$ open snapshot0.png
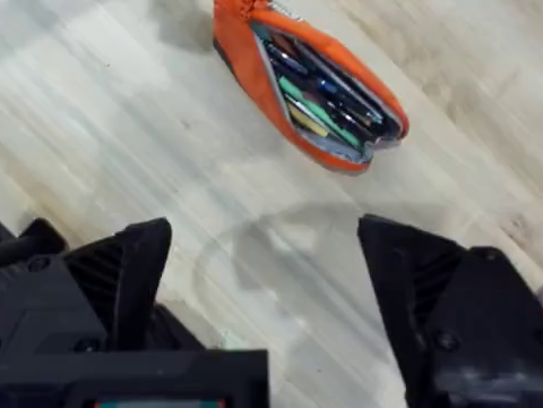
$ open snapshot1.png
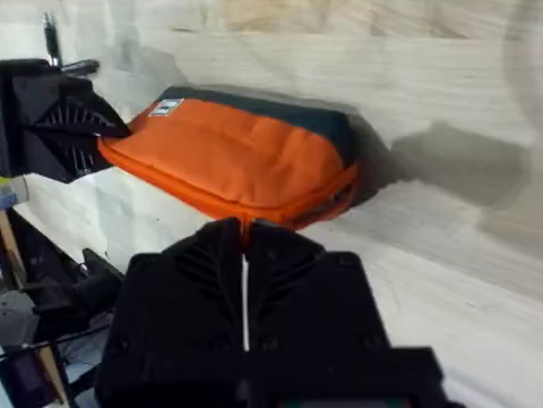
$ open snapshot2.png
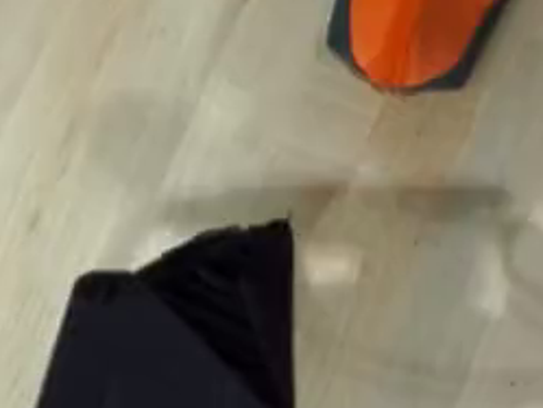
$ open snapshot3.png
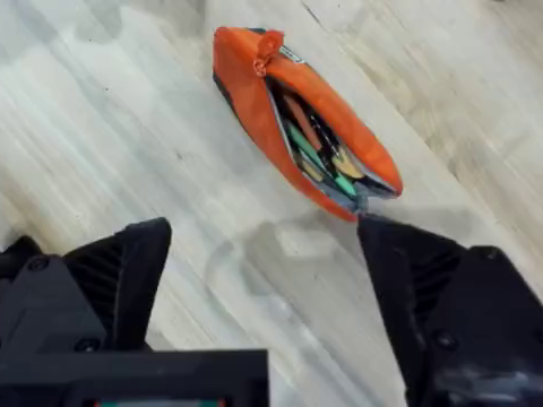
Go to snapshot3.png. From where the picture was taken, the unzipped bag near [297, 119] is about 40.4cm away.
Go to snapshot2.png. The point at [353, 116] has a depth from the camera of 41.6cm.
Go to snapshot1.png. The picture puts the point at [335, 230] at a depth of 32.4cm.
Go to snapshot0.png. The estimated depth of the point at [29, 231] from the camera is 47.7cm.
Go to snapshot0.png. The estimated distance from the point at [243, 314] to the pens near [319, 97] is 25.9cm.
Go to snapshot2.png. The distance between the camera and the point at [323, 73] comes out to 41.9cm.
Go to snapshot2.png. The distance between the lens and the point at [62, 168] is 42.6cm.
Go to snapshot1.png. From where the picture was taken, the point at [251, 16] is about 30.2cm away.
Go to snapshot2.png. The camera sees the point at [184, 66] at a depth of 42.6cm.
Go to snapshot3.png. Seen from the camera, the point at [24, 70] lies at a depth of 47.1cm.
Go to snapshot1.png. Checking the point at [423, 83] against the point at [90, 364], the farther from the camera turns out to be the point at [90, 364].
